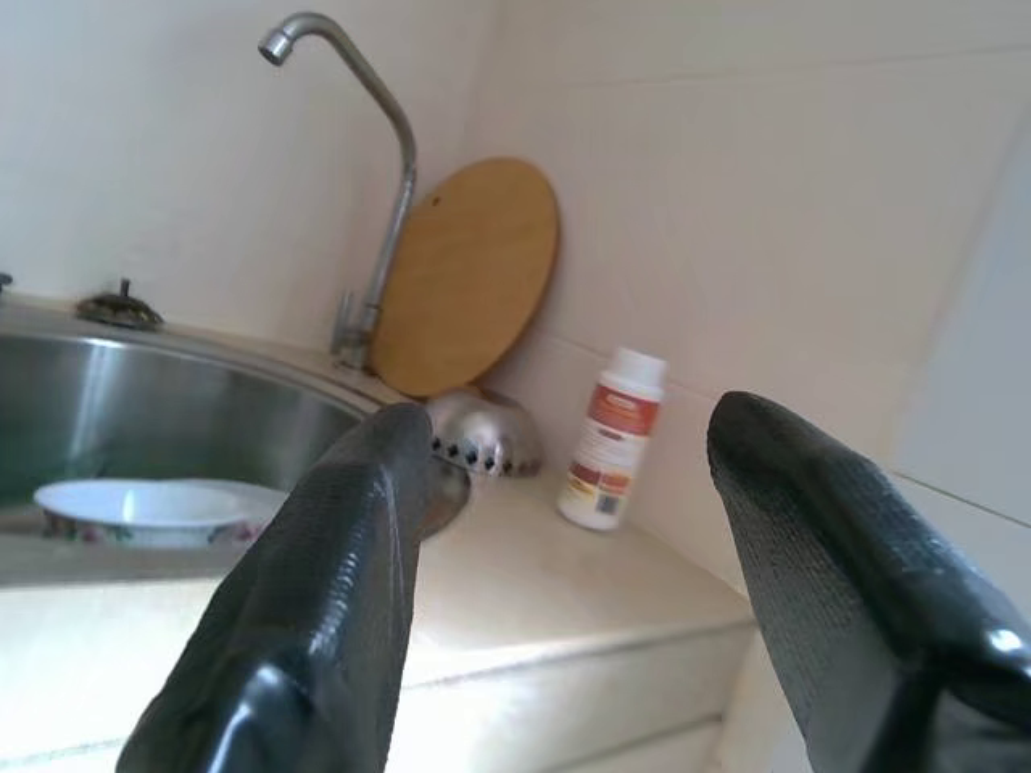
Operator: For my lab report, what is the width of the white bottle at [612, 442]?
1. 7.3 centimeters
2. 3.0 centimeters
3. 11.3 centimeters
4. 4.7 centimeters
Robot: 4
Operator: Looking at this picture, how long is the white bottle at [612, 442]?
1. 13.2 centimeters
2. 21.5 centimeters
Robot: 1
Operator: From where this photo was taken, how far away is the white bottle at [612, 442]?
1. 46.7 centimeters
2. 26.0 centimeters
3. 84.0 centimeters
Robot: 1
